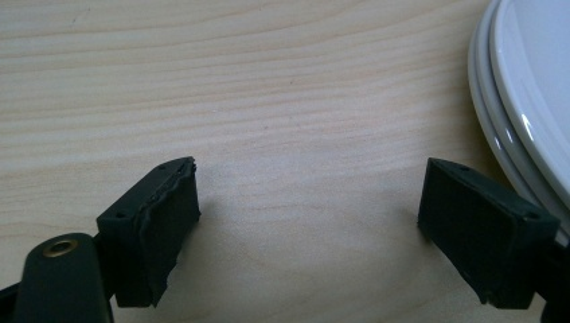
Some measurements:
Which is nearer to the camera, would you say: point column 97, row 78 or point column 551, row 158?
That would be point column 551, row 158.
How far is point column 183, row 69 beyond point column 296, row 195 as seen from the camera in inches?
Depth difference is 1.2 in.
What is the distance between the camera and point column 444, row 112 in inches?
Somewhere near 5.0 in.
camera to point column 377, row 93 distance pls
I need it in inches.
Around 5.2 in.
What's the depth to point column 301, row 136 in inches?
Approximately 4.8 in.
what's the real distance point column 97, row 78 to point column 444, row 112
I need it in inches.
Close to 6.2 in.
how far is it point column 301, row 136 to point column 551, row 158
I need it in inches.
The distance is about 3.1 in.
